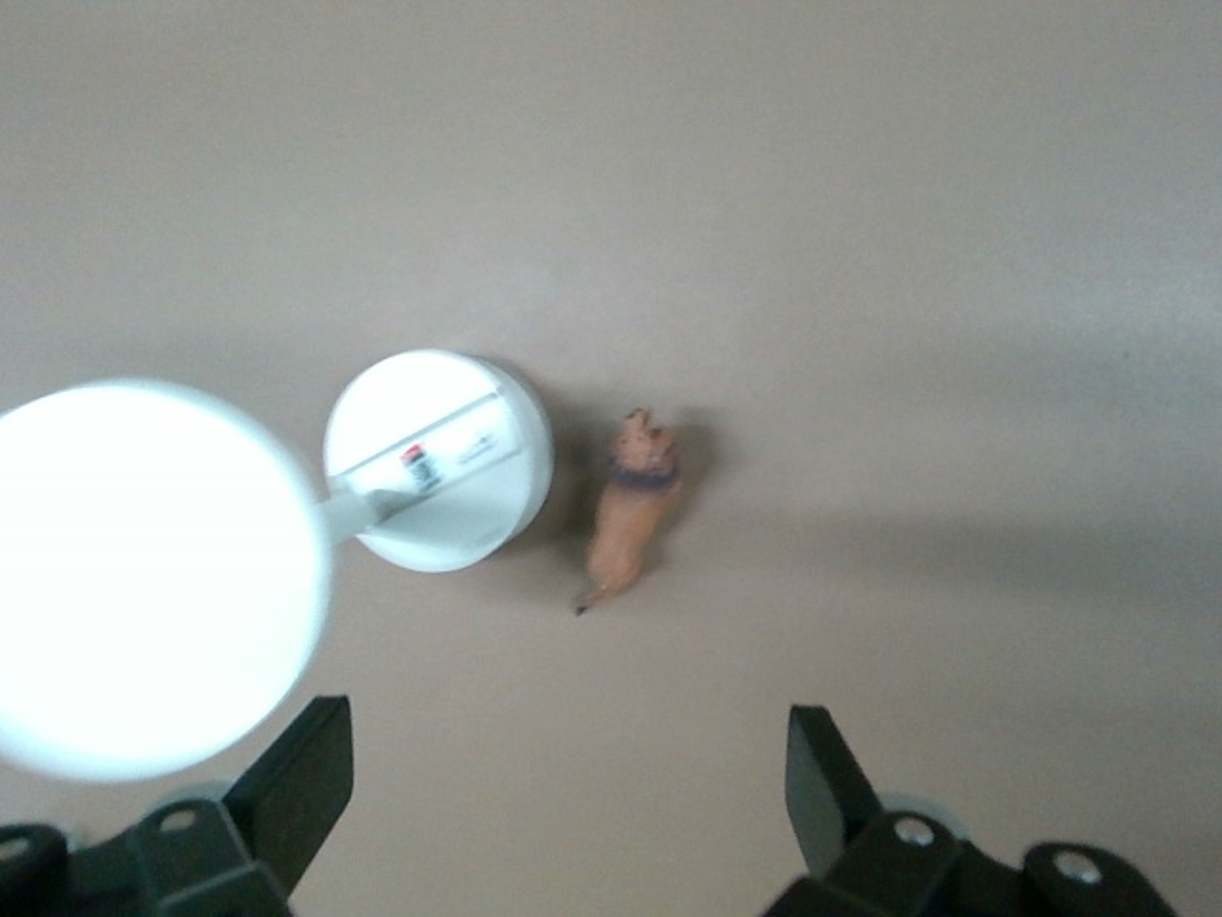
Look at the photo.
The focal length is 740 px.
The lion statue has a width of 3.3 centimeters.
The span of the white container from edge to edge is 12.6 centimeters.
Straight-line distance, the white container seen at (442, 459) to the lion statue seen at (631, 512): 11.5 centimeters.
The distance between the lens and the lion statue is 34.4 centimeters.
